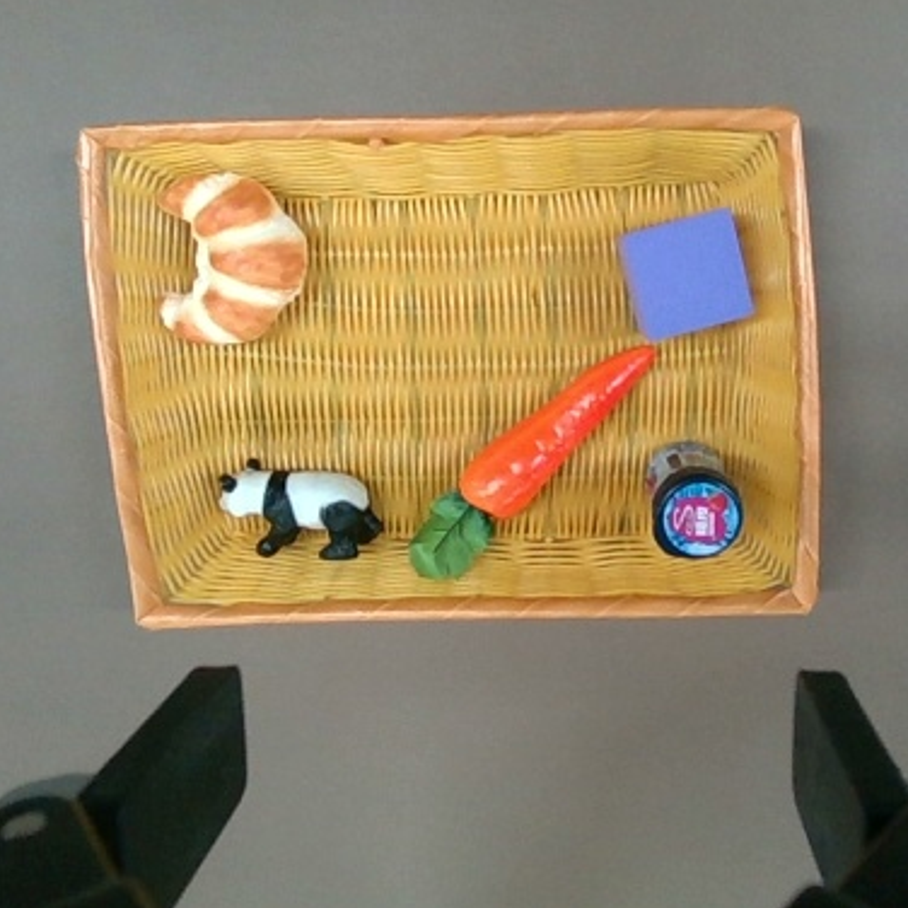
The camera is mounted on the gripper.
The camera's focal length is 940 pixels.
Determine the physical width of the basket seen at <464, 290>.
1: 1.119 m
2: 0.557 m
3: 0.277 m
3: 0.277 m
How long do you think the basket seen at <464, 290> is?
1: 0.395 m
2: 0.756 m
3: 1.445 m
1: 0.395 m
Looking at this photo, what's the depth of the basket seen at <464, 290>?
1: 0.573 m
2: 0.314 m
1: 0.573 m
